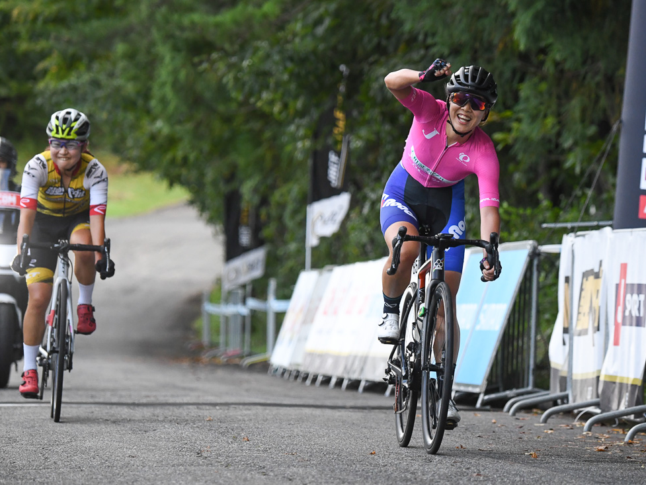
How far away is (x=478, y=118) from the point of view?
12206 millimetres

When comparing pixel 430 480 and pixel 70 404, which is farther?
pixel 70 404

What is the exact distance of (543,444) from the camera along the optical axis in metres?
13.2

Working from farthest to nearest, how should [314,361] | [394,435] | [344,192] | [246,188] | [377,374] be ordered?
1. [246,188]
2. [344,192]
3. [314,361]
4. [377,374]
5. [394,435]

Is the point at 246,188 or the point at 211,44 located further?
the point at 246,188

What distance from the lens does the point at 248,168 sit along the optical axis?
48.9 m

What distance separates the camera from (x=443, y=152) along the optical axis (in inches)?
490

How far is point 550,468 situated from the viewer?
1090cm

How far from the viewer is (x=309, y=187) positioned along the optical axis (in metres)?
36.9

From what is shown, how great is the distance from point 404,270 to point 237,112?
3395 centimetres

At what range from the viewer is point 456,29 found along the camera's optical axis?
85.2 feet

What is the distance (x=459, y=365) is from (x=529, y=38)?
166 inches

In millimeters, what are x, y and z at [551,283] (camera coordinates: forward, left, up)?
(22829, -2502, -450)

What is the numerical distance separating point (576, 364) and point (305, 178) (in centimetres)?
2759

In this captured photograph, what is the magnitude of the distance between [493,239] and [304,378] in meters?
20.6

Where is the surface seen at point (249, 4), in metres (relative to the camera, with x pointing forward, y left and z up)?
(38.48, 1.36, 4.38)

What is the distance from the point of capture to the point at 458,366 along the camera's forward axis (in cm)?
1999

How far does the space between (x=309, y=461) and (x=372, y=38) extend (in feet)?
78.7

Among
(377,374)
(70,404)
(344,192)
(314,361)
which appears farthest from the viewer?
(344,192)

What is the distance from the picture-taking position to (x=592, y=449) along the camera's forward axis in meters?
13.0

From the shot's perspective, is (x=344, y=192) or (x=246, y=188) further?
(x=246, y=188)

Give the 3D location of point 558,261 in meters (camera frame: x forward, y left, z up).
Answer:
(22.97, -2.60, -0.20)

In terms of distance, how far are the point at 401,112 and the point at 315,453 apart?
73.7 feet
